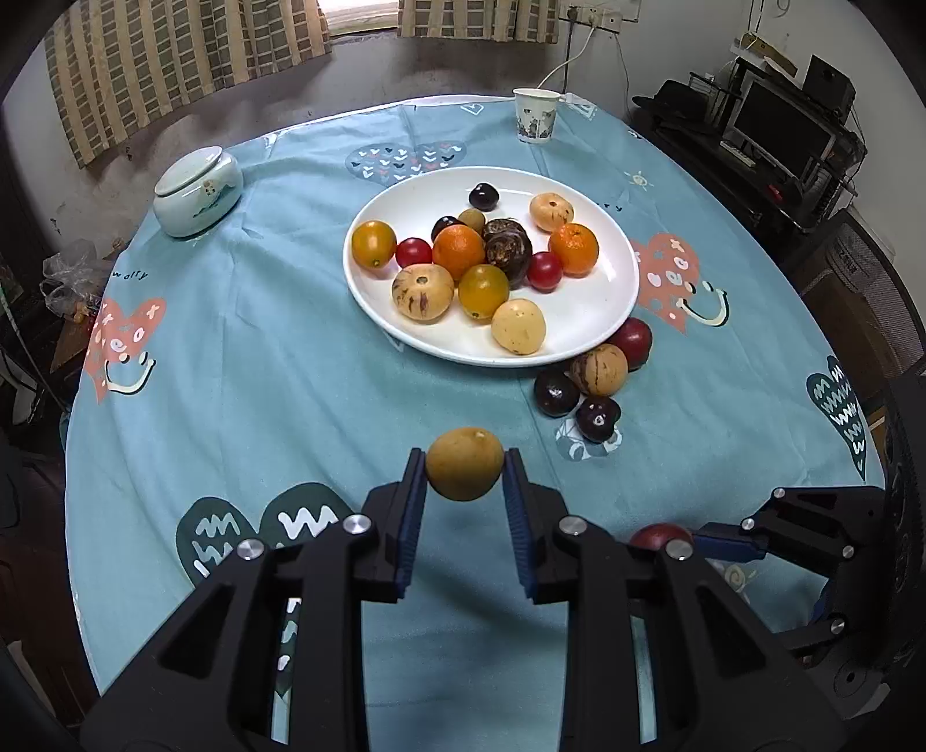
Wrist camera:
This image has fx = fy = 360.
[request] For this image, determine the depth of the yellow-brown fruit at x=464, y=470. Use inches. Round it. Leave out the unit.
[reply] 4
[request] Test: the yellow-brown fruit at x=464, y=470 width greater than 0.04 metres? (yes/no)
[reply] no
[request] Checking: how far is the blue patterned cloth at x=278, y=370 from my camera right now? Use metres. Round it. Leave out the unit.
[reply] 0.25
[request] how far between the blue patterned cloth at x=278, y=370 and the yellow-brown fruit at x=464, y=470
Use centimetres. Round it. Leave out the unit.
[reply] 20
